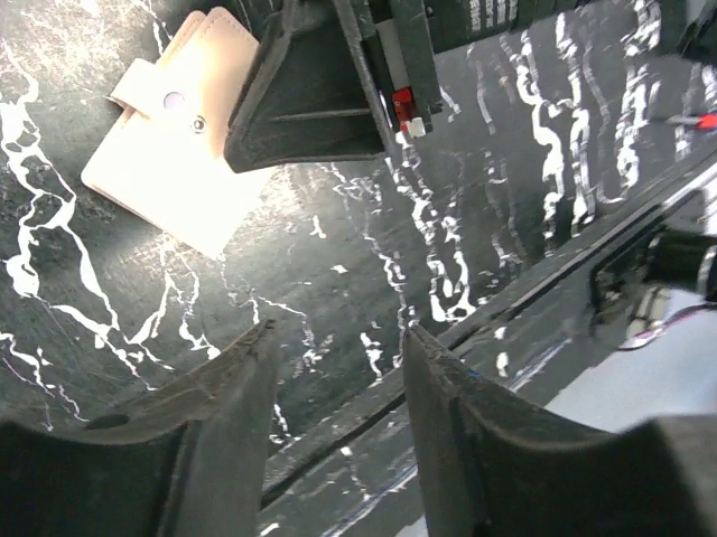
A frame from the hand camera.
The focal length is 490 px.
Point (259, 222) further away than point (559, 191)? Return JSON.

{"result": false}

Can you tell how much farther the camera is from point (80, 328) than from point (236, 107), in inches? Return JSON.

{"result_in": 1.3}

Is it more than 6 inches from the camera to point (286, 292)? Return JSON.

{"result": true}

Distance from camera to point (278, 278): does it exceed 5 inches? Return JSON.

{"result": true}

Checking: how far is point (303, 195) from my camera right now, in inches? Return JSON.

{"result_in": 11.7}

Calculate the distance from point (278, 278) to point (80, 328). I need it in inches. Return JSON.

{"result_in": 4.4}

